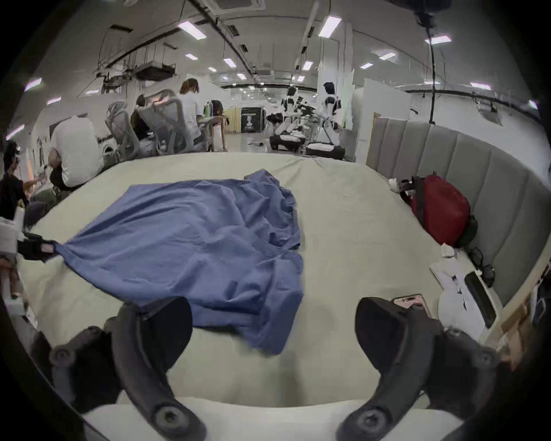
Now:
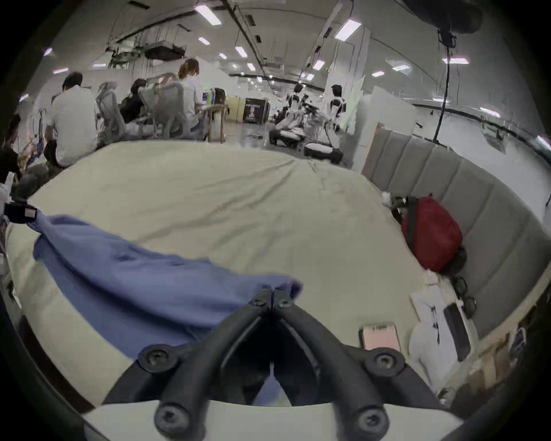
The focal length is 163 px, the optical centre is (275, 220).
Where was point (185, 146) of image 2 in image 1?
[191, 158]
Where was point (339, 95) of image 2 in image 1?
[332, 92]
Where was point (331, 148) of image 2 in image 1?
[332, 146]
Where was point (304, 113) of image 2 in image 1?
[301, 115]
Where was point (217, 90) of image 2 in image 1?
[214, 103]
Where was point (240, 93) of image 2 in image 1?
[235, 104]
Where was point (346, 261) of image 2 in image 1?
[366, 242]
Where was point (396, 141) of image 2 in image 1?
[394, 128]
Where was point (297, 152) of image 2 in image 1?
[299, 154]
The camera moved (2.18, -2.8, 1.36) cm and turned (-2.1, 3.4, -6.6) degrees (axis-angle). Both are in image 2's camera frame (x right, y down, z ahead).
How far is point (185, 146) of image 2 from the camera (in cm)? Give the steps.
Same point in image 1: (191, 158)
Lens distortion: too large to triangulate
Depth by eye ≈ 76.4 cm
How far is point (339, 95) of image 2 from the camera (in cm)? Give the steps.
Same point in image 1: (332, 92)
Lens distortion: too large to triangulate
Depth by eye ≈ 213.9 cm
